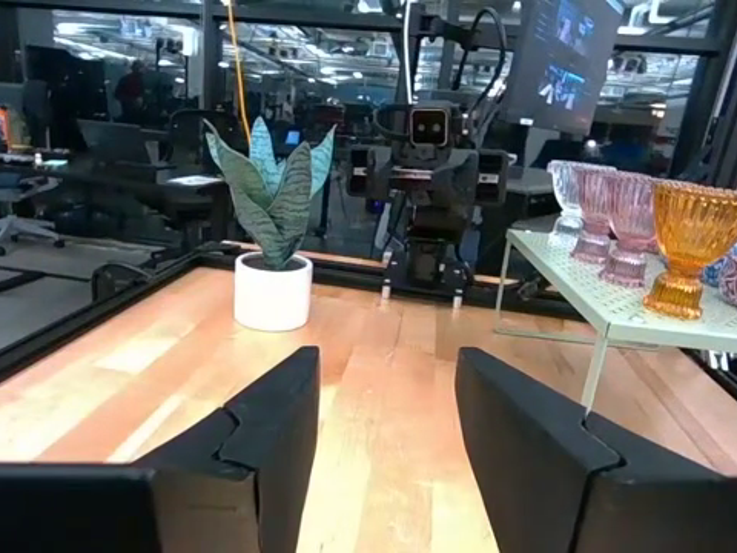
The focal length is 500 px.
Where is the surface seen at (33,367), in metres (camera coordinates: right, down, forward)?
(-0.317, 0.086, 0.447)

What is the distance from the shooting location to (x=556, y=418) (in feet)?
0.239

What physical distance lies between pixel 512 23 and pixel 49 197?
11.656 feet

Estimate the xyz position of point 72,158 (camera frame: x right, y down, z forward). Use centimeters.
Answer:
(-133.6, -53.1, 216.5)

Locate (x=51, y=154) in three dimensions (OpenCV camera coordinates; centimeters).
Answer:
(-144.9, -55.8, 218.0)

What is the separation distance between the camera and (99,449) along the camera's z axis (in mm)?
355

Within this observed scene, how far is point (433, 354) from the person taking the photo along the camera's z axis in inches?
23.01

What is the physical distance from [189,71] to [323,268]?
10.211ft

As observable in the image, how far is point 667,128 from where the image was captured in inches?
128.23

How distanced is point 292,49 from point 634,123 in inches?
89.64

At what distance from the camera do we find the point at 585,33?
1.318 m

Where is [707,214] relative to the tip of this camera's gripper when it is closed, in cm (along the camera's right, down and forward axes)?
(22.3, -6.2, 23.5)

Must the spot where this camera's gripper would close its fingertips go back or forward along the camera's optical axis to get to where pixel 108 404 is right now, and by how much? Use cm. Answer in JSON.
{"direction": "forward", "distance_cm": 29.9}

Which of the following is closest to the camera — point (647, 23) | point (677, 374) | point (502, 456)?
point (502, 456)

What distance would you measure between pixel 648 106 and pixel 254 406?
378.9 centimetres

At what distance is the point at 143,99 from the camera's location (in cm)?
339.5

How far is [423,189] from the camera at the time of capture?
0.589 metres

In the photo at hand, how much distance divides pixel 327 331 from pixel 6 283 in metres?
2.922

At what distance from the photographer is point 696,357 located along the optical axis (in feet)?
2.208

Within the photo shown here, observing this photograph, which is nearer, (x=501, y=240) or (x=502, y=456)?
(x=502, y=456)

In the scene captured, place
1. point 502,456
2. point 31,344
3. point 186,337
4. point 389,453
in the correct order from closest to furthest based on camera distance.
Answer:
point 502,456 < point 389,453 < point 31,344 < point 186,337

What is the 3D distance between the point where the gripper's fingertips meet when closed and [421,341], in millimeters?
512

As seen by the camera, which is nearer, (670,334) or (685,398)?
(670,334)

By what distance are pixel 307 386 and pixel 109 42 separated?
13.207 ft

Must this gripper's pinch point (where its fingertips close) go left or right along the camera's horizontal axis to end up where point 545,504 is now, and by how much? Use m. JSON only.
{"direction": "right", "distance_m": 0.021}

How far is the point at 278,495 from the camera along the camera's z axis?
0.068 m

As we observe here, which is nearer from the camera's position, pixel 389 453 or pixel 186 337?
pixel 389 453
